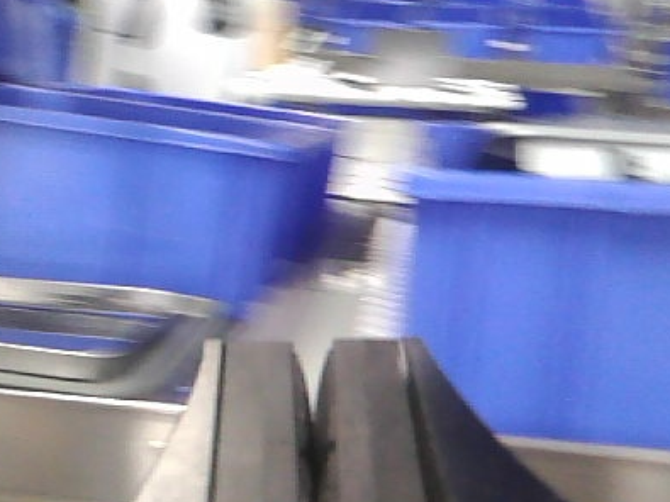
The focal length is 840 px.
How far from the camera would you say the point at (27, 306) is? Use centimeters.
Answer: 74 centimeters
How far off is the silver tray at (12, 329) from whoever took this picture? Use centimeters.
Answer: 70 centimeters
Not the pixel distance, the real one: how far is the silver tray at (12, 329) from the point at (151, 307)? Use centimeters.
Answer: 11 centimeters
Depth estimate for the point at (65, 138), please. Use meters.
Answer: 0.75 meters
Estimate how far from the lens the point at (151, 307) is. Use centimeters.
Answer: 73 centimeters
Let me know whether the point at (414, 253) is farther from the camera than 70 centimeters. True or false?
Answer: false
